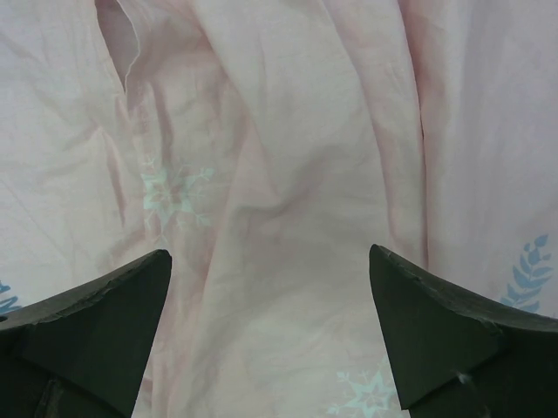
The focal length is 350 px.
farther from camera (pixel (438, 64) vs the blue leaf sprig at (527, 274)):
blue leaf sprig at (527, 274)
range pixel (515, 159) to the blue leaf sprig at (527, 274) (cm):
8
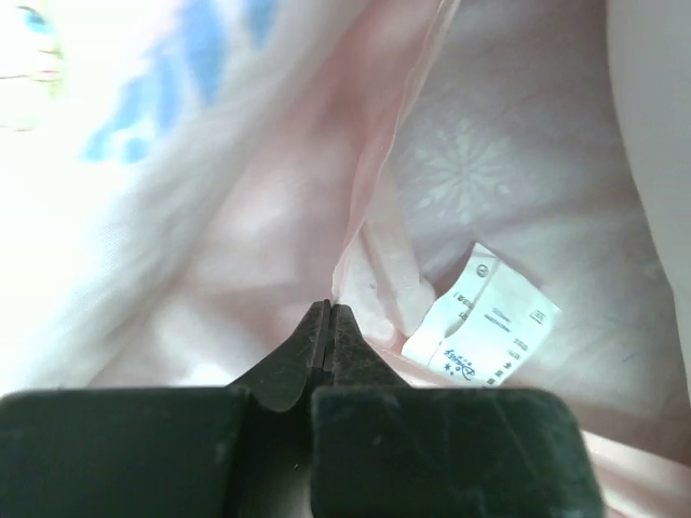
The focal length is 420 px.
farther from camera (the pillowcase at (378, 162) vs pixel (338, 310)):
pillowcase at (378, 162)
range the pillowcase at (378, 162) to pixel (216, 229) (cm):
7
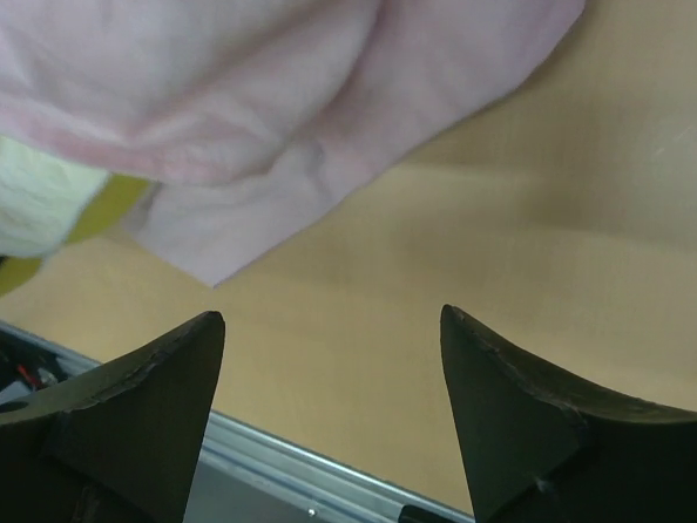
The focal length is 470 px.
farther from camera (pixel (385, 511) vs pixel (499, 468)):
pixel (385, 511)
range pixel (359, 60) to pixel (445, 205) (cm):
7
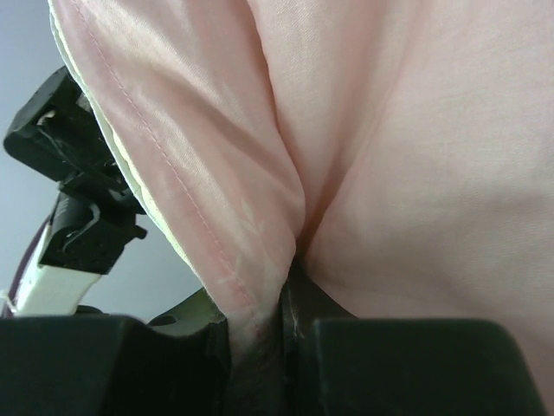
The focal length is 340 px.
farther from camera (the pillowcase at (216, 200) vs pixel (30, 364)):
pillowcase at (216, 200)
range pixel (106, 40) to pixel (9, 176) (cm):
67
